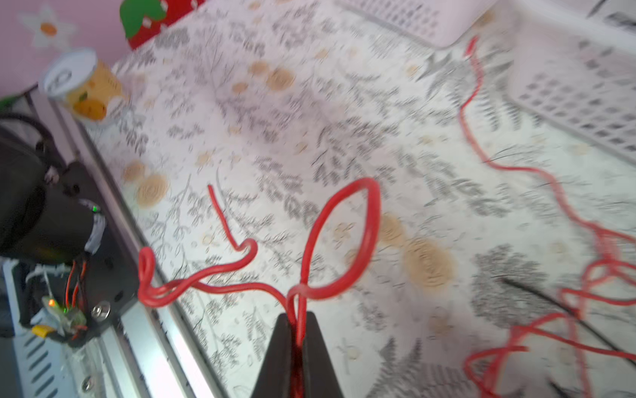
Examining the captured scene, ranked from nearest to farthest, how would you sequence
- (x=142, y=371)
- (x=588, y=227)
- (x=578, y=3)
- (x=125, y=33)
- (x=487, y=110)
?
(x=142, y=371), (x=588, y=227), (x=487, y=110), (x=578, y=3), (x=125, y=33)

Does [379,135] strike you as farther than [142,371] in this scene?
Yes

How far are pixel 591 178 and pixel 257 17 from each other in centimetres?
44.3

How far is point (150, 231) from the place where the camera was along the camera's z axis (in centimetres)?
25.6

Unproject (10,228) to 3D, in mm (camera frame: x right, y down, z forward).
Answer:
(-238, 21, 178)

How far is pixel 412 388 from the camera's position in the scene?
19.3 cm

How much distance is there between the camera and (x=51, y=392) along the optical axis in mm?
201

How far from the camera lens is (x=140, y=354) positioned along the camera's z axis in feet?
0.695

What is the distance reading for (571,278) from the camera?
213 mm

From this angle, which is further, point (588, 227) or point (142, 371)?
point (588, 227)

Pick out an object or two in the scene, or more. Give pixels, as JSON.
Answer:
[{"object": "red cable", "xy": [374, 218]}]

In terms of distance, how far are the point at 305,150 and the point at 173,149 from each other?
0.165 metres

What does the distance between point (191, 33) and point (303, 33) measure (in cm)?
19.0

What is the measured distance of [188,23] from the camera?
1.302 feet

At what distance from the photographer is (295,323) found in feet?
0.291

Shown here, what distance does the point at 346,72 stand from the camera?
0.320m

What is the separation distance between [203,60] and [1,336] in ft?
1.189

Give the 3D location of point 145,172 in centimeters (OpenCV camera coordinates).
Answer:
(-20.7, -3.0, 28.6)
